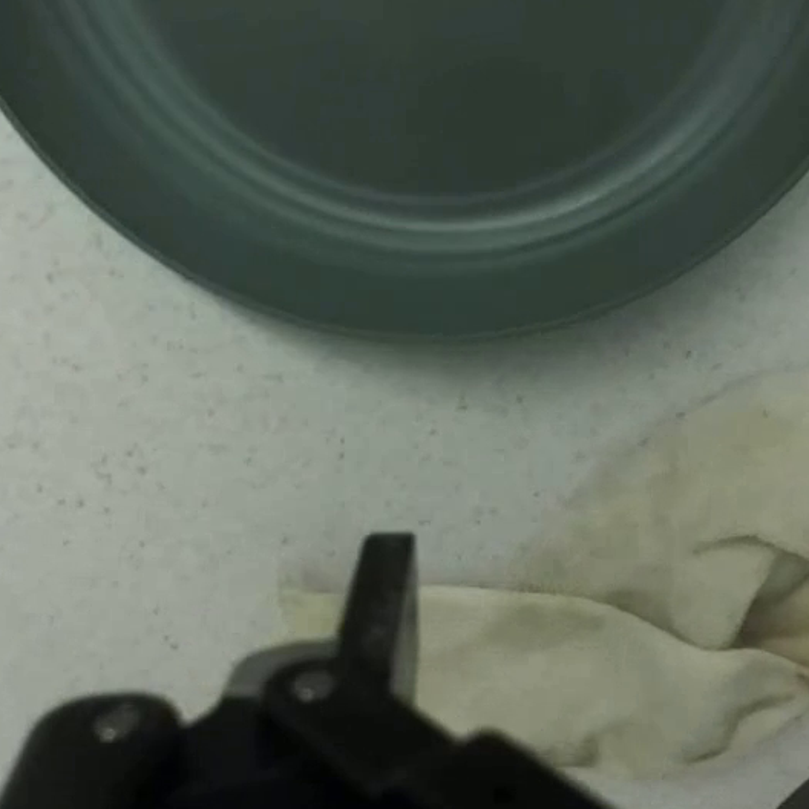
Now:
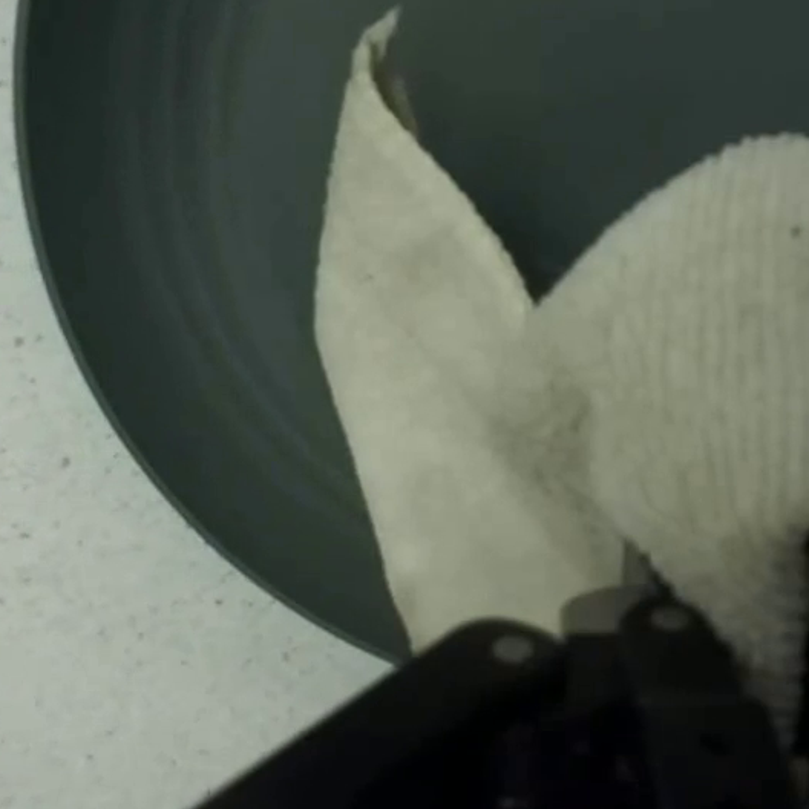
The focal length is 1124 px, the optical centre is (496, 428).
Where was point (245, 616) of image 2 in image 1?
[19, 228]
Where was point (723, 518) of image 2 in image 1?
moved
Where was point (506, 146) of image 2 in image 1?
out of view
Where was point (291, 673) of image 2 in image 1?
[54, 296]
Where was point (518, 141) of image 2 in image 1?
out of view
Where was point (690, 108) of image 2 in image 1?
out of view
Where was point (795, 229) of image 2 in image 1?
out of view
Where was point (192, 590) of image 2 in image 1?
out of view
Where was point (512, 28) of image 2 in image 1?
out of view
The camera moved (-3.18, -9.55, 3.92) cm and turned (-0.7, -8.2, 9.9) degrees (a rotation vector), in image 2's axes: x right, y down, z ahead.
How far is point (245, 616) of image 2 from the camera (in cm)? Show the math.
In image 1: (19, 228)
Lens distortion: small
Corrected for the turn = (19, 228) rotated by (0.7, 8.2, -9.9) degrees = (171, 292)
Parallax in y = 292 − 616 = -324 px
Pixels from centre = 292 − 428 = -136 px
Depth = (focal length × move down − pixels from centre × move ahead) ÷ parallax = (1124 × (-9.55) − (-136) × 3.92) ÷ (-324) = (-10734.2 − (-533.12)) ÷ (-324) = -10201.08 ÷ (-324) = 31.5 cm
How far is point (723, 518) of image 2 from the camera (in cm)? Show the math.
In image 1: it moved, so can't triangulate
Depth ≈ 13.3 cm
